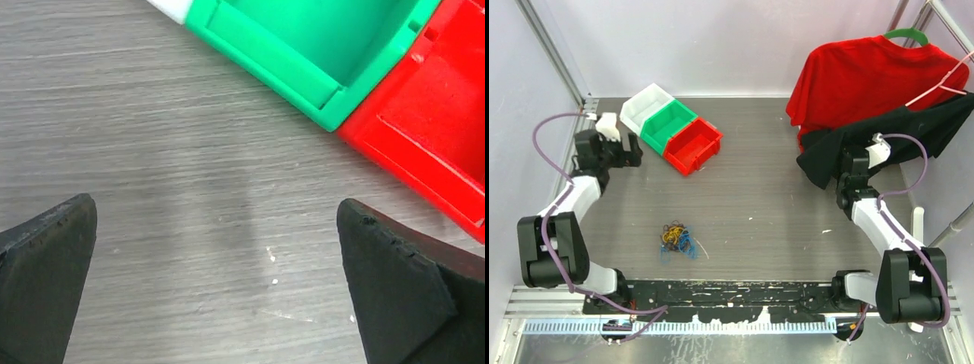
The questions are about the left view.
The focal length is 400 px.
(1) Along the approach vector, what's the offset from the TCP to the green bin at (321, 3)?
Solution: Around 20 cm forward.
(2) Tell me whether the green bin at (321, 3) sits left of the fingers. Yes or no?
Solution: No.
